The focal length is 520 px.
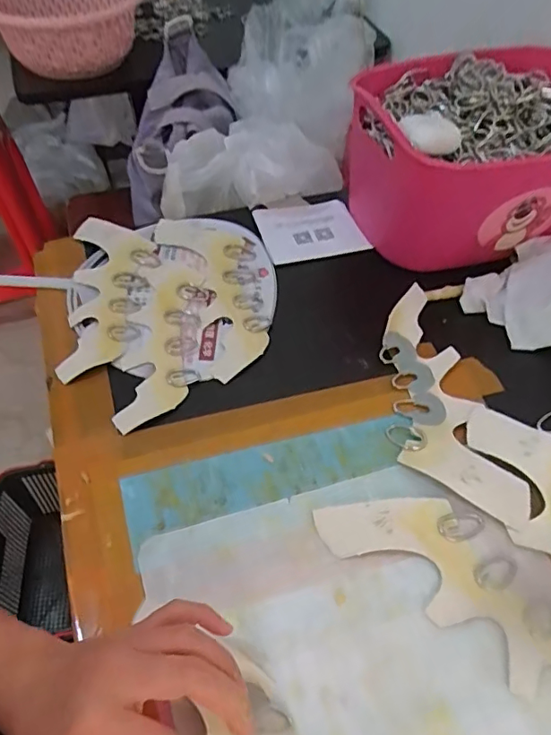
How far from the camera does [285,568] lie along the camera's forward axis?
1.127ft

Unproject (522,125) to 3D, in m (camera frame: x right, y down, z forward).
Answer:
(0.229, -0.220, 0.547)

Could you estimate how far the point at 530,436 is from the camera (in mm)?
413

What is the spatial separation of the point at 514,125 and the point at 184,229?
337 millimetres

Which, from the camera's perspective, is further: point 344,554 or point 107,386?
point 107,386

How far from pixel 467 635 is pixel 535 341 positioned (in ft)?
0.922

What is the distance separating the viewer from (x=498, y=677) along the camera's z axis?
0.994 feet

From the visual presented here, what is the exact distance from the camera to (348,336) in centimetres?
49.8

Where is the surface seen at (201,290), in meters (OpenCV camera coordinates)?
(-0.076, -0.071, 0.531)

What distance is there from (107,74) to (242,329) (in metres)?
0.580

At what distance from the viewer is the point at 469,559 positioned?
356 mm

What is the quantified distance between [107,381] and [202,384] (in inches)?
3.35

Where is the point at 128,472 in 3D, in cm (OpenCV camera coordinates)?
(-11.6, 8.4, 39.5)

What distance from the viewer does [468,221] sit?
1.746ft

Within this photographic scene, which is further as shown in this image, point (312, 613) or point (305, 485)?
point (305, 485)

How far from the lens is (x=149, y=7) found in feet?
3.469

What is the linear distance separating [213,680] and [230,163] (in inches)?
21.27

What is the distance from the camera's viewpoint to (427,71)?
59.8cm

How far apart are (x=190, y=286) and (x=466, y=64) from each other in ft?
1.173

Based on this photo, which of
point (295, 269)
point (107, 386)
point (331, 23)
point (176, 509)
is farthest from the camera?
point (331, 23)

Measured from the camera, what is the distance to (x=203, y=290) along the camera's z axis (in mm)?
531

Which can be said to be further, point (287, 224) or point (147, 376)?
point (287, 224)

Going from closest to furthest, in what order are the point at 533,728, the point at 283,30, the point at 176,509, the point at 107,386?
the point at 533,728
the point at 176,509
the point at 107,386
the point at 283,30
